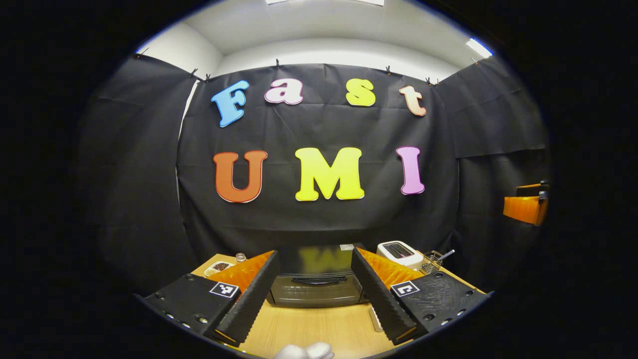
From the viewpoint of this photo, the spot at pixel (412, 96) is 779 mm away.
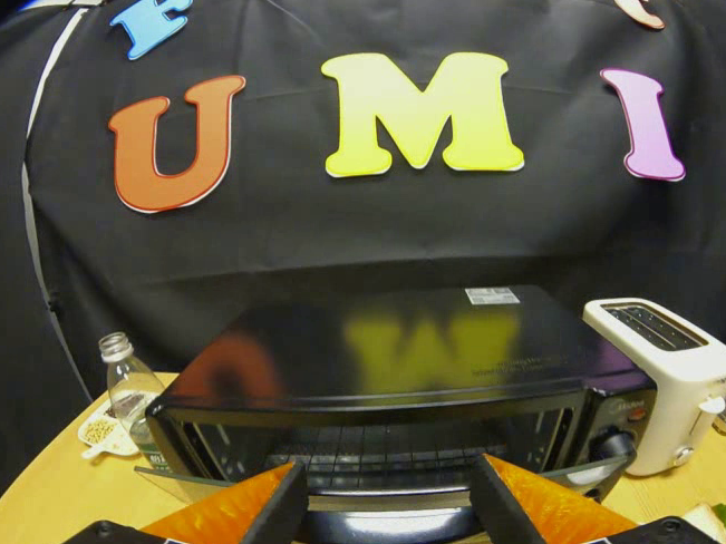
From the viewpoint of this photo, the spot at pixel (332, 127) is 564 mm away.
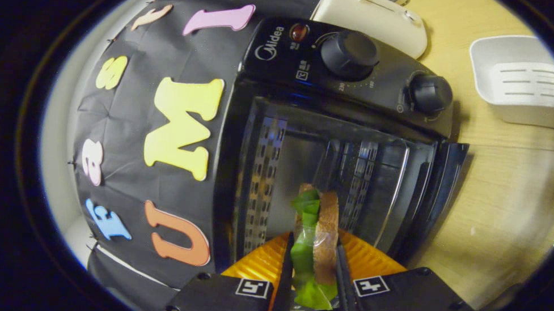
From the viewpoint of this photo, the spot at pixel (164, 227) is 560 mm away.
